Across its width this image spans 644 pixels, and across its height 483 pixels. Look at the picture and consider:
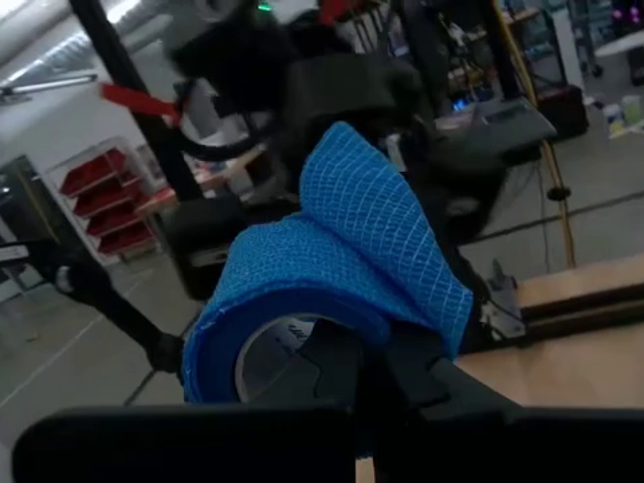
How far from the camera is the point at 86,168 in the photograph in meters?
5.035

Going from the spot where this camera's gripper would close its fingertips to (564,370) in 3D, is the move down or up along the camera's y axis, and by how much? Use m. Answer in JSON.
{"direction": "down", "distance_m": 0.171}

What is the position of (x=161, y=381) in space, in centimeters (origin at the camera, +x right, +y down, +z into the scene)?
(-99.2, 86.7, 265.3)

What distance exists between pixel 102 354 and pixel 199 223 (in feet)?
11.847

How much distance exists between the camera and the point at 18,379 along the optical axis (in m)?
3.568

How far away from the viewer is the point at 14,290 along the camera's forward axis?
5361 millimetres

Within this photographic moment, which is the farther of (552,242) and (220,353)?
(552,242)

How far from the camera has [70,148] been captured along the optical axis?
16.216 feet

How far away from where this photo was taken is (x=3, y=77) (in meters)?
4.290

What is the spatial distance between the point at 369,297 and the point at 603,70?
5373mm

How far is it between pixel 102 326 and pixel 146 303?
44.2 centimetres

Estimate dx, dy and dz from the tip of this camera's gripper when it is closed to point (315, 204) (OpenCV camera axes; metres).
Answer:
(-0.010, -0.028, 0.002)

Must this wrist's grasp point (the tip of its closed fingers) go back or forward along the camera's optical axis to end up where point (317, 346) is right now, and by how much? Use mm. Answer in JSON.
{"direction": "back", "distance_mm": 31}

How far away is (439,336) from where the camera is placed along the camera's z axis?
0.278ft

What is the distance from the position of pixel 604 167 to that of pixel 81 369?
3988 mm

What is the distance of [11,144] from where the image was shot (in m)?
4.890

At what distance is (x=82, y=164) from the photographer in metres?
5.015

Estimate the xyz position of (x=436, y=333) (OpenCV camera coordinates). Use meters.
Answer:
(0.023, 0.018, 0.087)

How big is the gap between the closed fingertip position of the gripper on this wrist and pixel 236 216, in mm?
132

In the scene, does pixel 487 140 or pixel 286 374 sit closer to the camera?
pixel 286 374

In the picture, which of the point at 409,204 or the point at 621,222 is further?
the point at 621,222

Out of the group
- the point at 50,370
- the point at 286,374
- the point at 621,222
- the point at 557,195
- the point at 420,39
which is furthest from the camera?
the point at 50,370

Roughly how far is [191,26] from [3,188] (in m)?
5.995

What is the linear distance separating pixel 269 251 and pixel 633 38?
3.870m

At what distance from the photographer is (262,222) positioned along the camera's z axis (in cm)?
22.7

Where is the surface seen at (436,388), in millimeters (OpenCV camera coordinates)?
(17, 21, 63)

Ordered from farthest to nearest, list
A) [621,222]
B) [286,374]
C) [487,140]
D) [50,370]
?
[50,370]
[621,222]
[487,140]
[286,374]
